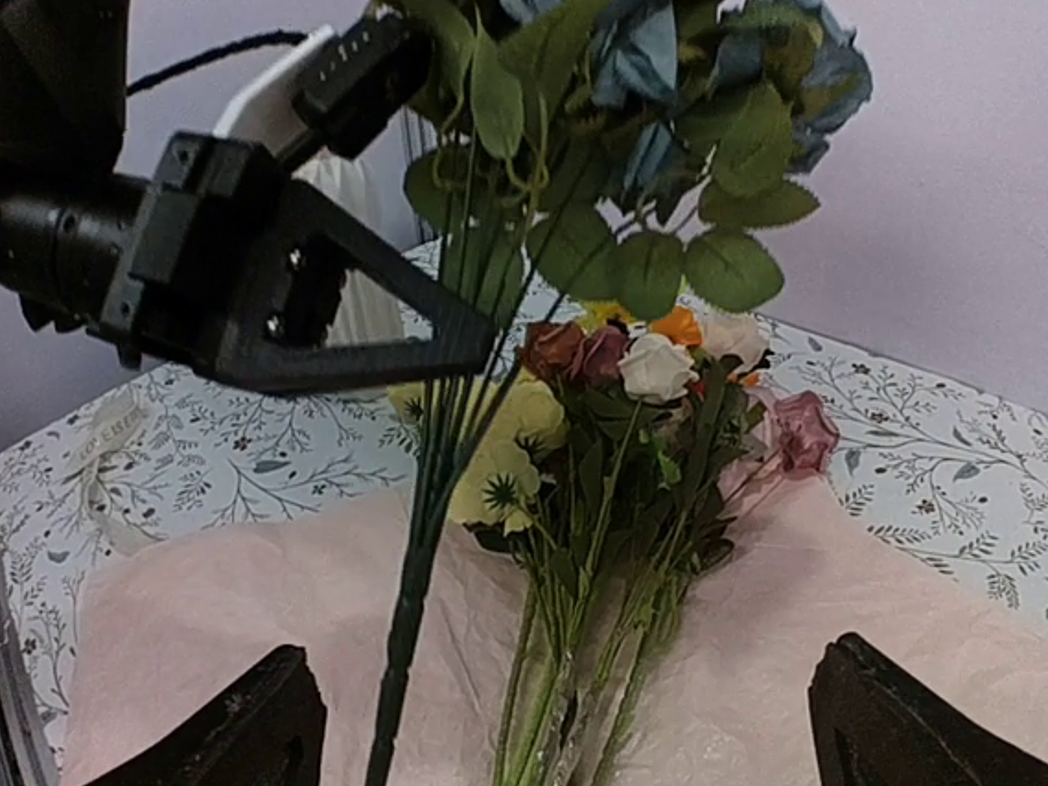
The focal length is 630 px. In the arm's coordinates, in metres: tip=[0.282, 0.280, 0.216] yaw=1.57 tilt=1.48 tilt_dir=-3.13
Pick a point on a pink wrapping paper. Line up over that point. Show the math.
Pink wrapping paper: at (177, 621)
Going straight down, the gripper lands: below the image
Error right in the image ≈ -0.257 m
Error up in the image ≈ 0.142 m
Image right, in the arm's axes = (cos(yaw), sin(yaw)) = (cos(1.57), sin(1.57)) = (0.001, 1.000)
Image up, in the arm's axes = (-sin(yaw), cos(yaw)) = (-1.000, 0.001)
Move = error right · image right + error up · image up = -0.257 · (0.001, 1.000) + 0.142 · (-1.000, 0.001) = (-0.142, -0.257) m
New position = tip + move = (0.282, 0.280) + (-0.142, -0.257) = (0.140, 0.023) m
Length of the move = √((-0.142)² + (-0.257)²) = 0.294 m
Lined up already (within 0.02 m)? 0.294 ≥ 0.02, so no
